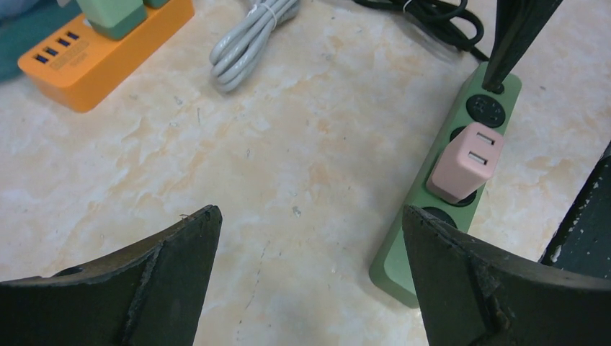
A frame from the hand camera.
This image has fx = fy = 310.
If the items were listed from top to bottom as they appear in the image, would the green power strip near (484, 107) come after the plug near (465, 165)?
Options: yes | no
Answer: no
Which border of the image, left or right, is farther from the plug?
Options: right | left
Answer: left
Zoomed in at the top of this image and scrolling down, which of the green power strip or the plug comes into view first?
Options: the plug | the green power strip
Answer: the green power strip
